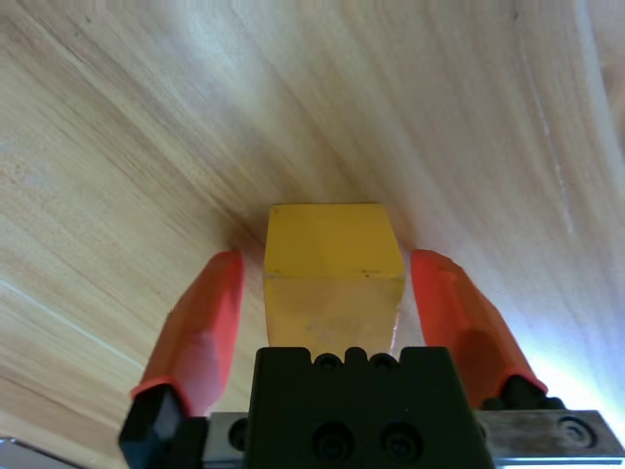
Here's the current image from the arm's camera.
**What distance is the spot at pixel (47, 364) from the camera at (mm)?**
186

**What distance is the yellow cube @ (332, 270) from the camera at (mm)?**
109

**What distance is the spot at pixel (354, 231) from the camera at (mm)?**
122

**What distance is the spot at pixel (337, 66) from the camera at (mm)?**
110

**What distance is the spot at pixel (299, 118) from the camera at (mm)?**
118

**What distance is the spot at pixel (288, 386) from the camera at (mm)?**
74

